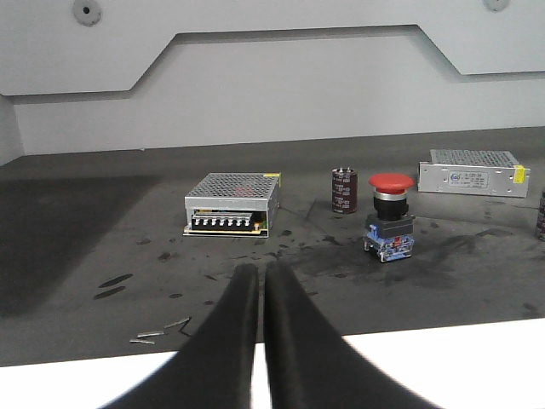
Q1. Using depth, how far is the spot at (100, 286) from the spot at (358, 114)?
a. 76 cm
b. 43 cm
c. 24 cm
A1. a. 76 cm

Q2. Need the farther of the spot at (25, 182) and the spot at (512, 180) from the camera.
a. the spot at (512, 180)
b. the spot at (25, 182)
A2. b. the spot at (25, 182)

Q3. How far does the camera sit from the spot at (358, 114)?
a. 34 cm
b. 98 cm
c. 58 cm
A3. b. 98 cm

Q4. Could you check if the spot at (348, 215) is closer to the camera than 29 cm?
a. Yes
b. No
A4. b. No

